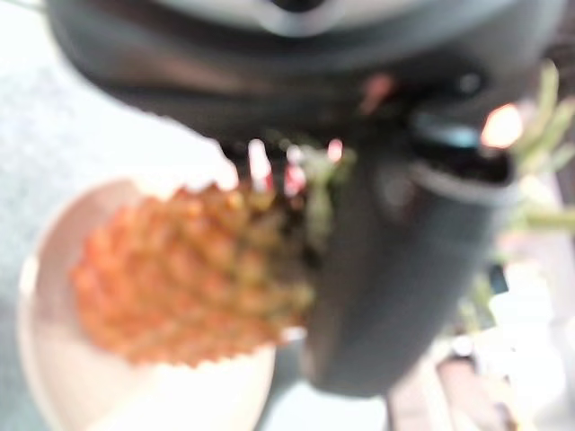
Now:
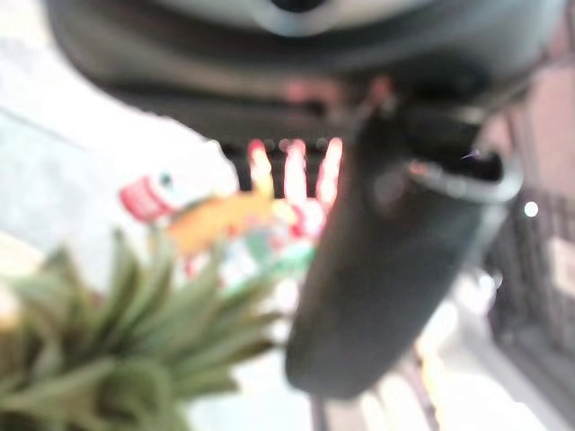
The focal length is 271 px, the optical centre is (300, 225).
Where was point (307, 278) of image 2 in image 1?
moved
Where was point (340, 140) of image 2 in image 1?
on the gripper
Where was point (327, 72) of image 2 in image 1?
on the gripper
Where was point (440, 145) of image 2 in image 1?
on the gripper
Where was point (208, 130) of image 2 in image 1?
on the gripper
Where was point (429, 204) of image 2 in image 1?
on the gripper
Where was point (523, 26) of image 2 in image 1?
on the gripper
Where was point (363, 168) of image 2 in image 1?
on the gripper
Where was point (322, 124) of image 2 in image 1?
on the gripper
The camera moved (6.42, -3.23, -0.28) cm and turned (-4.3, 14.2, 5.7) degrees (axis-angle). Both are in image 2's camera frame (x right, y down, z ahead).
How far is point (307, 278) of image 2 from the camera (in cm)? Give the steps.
Match in image 1: it moved, so can't triangulate
Depth ≈ 8.2 cm
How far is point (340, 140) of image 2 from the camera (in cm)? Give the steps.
Match in image 1: it moves with the camera, so can't triangulate
Depth ≈ 7.1 cm
